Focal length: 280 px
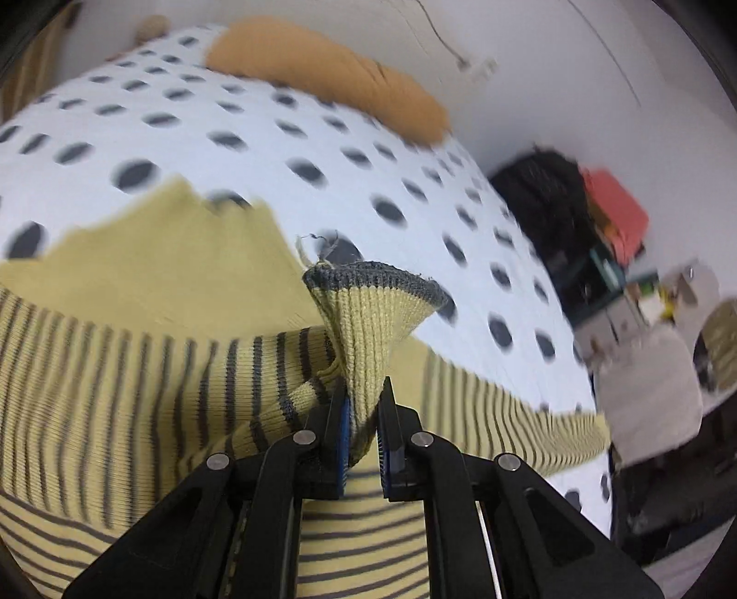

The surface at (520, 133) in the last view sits 135.2 cm from the camera.
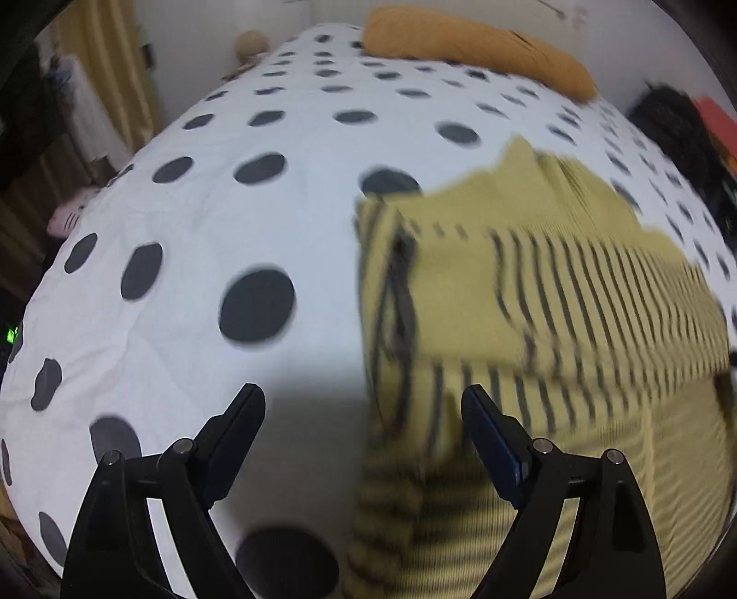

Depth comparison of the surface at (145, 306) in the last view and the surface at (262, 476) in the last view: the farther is the surface at (145, 306) in the last view.
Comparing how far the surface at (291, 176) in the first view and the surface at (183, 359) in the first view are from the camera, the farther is the surface at (291, 176) in the first view.
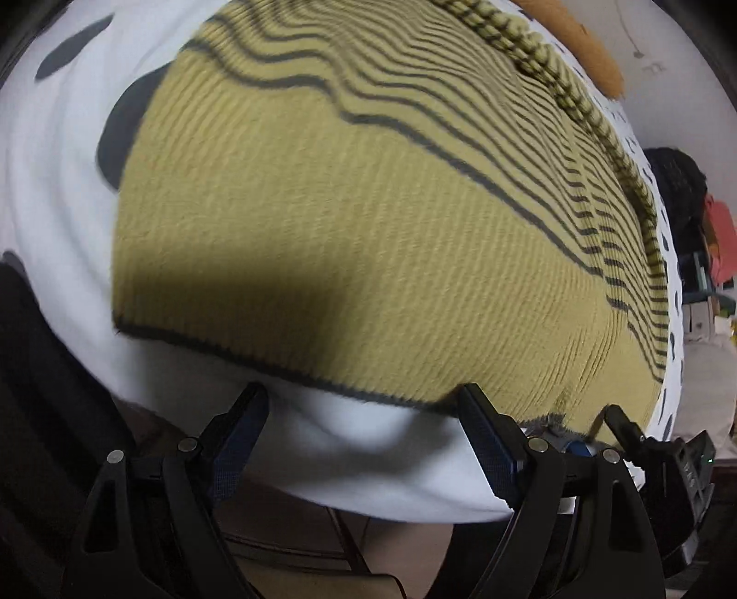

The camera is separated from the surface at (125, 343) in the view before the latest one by 17.1 cm.
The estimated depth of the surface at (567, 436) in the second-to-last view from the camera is 12.6 cm.
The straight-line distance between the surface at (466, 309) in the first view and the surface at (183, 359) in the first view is 37.2 cm.
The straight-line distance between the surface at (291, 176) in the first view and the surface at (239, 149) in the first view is 10.1 cm.
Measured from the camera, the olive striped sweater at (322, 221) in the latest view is 8.3 cm away.
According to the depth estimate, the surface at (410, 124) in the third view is 8.4 cm from the camera.
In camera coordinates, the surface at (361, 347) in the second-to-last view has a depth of 17.2 cm.
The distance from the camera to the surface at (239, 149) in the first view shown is 36.3 cm.
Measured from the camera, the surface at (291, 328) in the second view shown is 17.8 cm away.
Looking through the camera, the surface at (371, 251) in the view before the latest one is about 18.3 cm away.
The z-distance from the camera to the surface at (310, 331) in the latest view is 9.2 cm.
